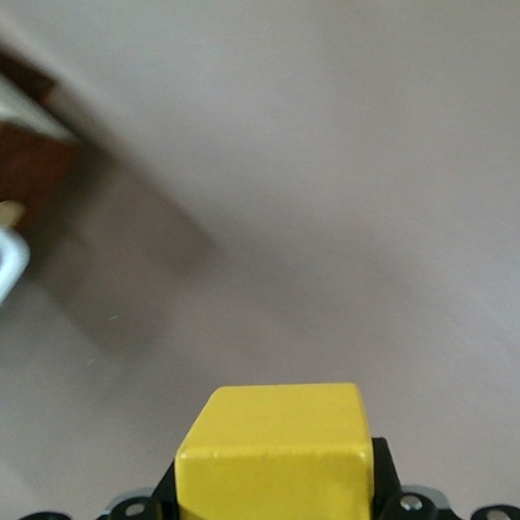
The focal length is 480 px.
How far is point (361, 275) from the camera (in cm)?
44.2
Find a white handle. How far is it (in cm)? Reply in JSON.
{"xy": [10, 248], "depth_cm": 40.2}
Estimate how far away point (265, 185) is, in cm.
45.7
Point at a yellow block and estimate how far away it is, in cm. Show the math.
Pixel: (274, 464)
Edges: (177, 481), (372, 481)
Apparent span = 372 − 177 = 195 px
Actual span ≈ 4.9 cm
Distance from the camera = focal length × actual span ÷ apparent span = 480 × 4.9 ÷ 195 = 12.1 cm
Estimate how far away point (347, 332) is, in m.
0.447
